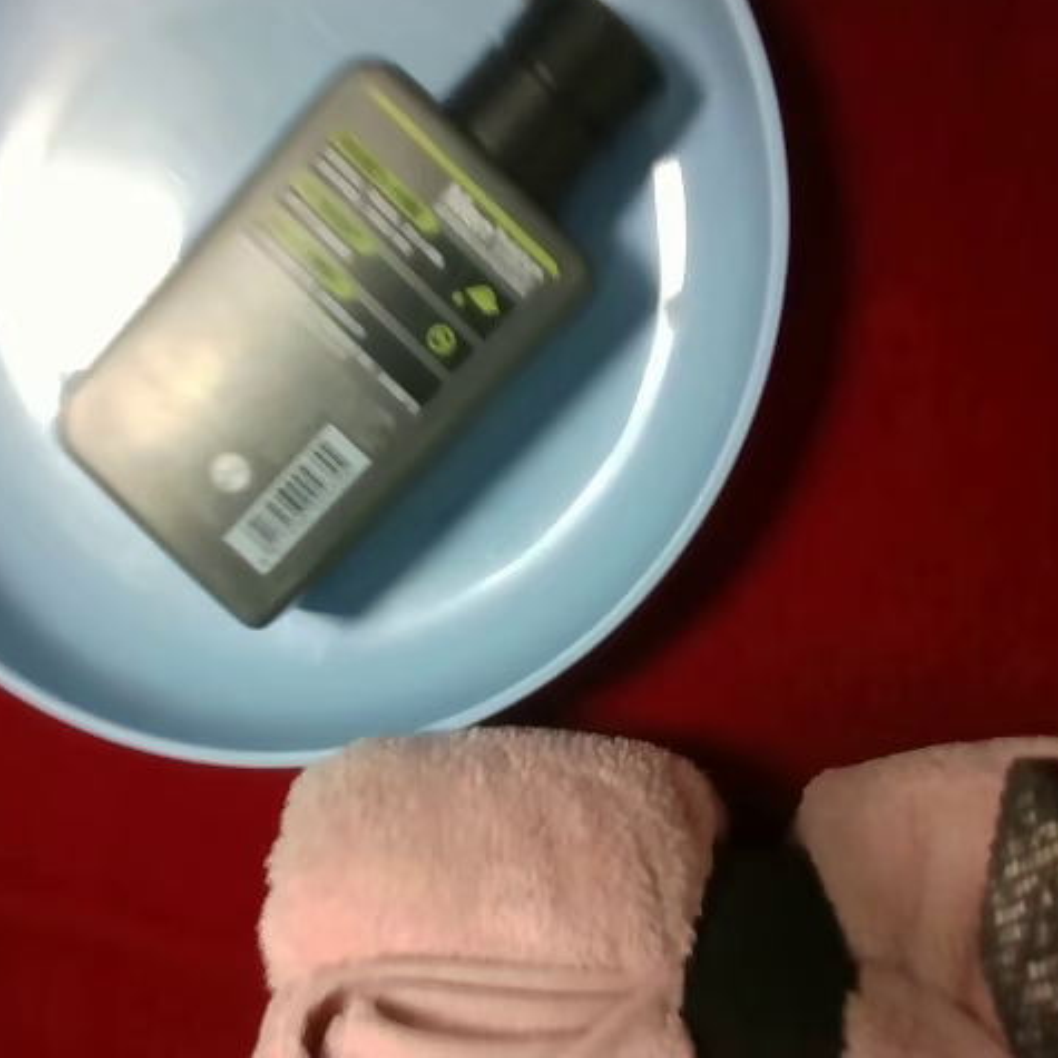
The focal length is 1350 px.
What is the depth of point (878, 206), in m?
0.282
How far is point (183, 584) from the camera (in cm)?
30.4
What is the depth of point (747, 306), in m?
0.267
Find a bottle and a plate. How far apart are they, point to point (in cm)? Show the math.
Bottle: pixel (337, 324), depth ≈ 25.7 cm
Plate: pixel (638, 502), depth ≈ 28.4 cm
Difference in the image plane ≈ 7.0 cm
Depth difference = 28.4 − 25.7 = 2.7 cm
Total distance = √(difference in the image plane² + depth difference²) = √(7.0² + 2.7²) = 7.5 cm
